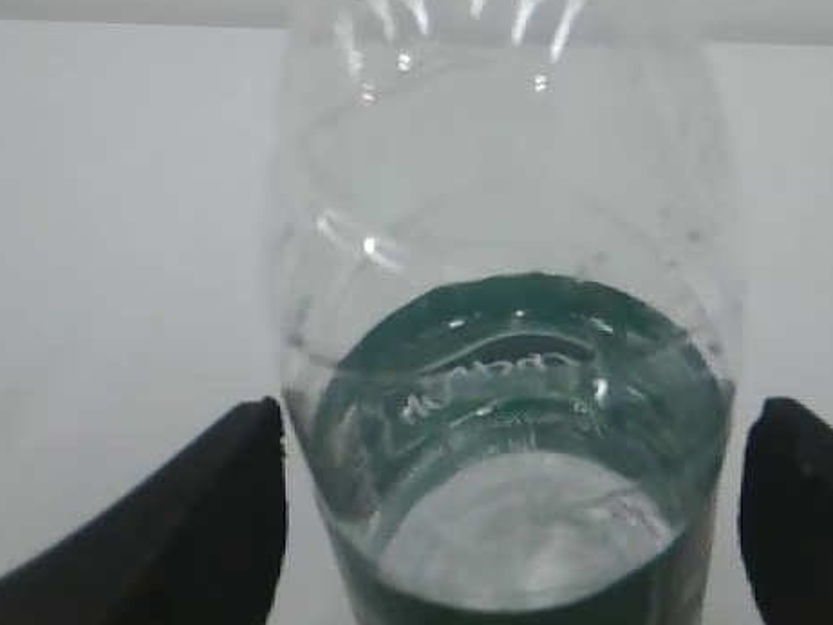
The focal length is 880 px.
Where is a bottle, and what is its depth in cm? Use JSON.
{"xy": [488, 55], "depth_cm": 39.6}
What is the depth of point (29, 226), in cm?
29.8
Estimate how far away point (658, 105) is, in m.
0.351
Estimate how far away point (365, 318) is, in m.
0.256
